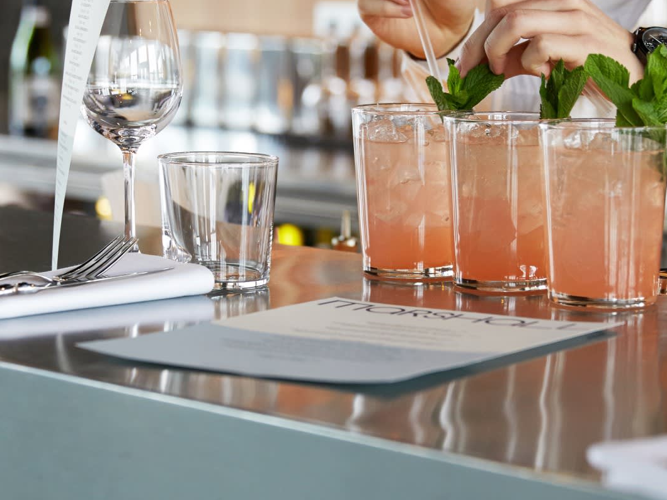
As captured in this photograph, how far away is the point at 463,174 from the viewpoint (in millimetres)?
1084

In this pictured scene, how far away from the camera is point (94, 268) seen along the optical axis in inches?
42.6

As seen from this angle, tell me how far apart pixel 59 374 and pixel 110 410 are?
0.14ft

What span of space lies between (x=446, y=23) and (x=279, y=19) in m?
2.45

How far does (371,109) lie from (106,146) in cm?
233

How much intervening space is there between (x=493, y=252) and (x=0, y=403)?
15.1 inches

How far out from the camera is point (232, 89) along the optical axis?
3804 mm

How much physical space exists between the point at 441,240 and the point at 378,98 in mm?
2245

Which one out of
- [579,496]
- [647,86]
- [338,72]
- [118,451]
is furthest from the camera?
[338,72]

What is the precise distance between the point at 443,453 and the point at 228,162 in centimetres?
44

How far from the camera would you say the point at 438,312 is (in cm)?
102

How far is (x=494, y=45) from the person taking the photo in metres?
1.13

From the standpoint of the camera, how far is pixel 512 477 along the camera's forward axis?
2.18ft

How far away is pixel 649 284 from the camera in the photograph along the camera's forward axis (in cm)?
104

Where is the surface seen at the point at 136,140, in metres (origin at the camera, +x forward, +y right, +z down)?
(1.20, -0.15, -0.08)

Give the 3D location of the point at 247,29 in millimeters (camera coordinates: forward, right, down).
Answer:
(3970, -219, -560)

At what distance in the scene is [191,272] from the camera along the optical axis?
1070 mm

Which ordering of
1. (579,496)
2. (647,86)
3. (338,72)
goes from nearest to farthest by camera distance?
(579,496)
(647,86)
(338,72)

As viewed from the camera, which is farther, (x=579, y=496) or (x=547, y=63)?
(x=547, y=63)

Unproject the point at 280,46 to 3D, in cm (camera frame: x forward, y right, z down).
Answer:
(370, -13, -48)

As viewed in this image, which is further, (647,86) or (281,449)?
(647,86)

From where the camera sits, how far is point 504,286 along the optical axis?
1.09 metres
